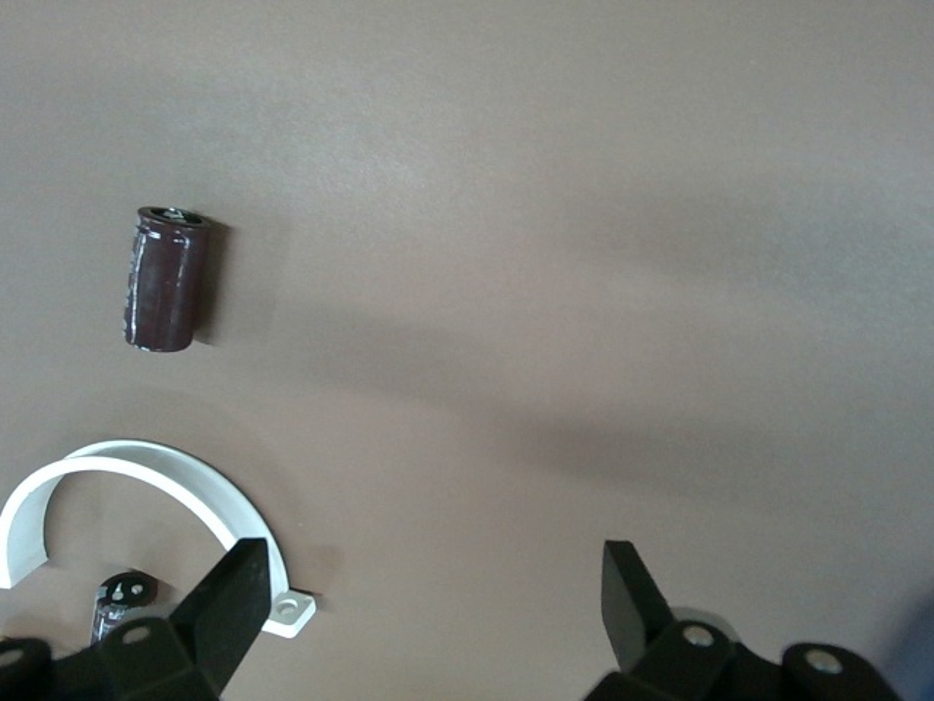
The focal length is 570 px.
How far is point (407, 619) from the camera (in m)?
0.309
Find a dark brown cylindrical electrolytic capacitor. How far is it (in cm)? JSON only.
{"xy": [170, 249], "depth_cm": 24.7}
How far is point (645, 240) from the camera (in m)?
0.236
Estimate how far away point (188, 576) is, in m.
0.327
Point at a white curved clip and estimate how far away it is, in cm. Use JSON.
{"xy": [167, 468], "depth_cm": 28.8}
